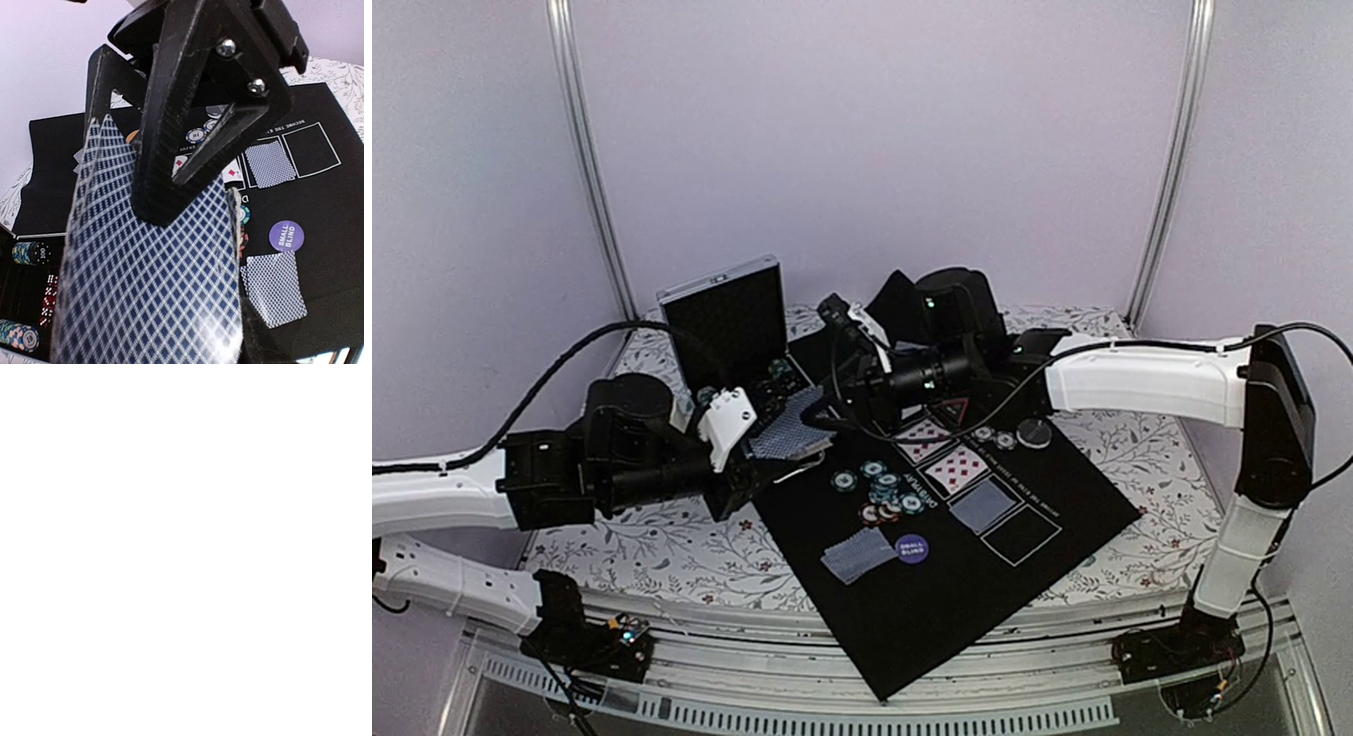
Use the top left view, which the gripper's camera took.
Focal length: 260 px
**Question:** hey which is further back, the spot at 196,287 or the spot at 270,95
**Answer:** The spot at 270,95, by depth.

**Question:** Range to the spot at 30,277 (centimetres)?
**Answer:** It's roughly 36.7cm from the lens.

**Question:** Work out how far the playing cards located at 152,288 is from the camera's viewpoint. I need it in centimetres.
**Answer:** 6.5cm, roughly.

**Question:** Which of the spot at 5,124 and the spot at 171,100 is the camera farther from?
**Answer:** I'd go with the spot at 5,124.

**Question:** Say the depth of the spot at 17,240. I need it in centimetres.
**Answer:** Looks like 38.7cm.

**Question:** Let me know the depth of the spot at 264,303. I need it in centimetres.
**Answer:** Roughly 26.5cm from the viewpoint.

